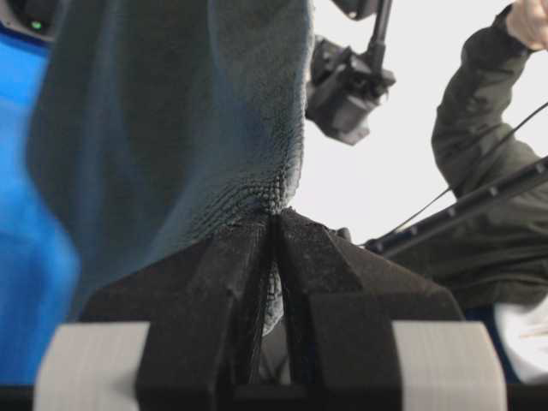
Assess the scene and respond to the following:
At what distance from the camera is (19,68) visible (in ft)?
2.320

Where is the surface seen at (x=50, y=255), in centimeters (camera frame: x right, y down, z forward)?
(-23.3, 5.9, 59.5)

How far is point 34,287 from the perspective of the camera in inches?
22.48

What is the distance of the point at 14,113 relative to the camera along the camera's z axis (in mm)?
658

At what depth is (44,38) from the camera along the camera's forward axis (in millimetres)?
747

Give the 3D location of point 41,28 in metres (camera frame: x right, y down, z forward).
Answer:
(-0.311, -0.243, 0.758)

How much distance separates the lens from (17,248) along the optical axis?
579mm

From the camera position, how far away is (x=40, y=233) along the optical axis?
60.0 cm

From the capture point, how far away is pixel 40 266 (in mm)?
584

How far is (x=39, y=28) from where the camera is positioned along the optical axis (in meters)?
0.757

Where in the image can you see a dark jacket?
(488, 170)
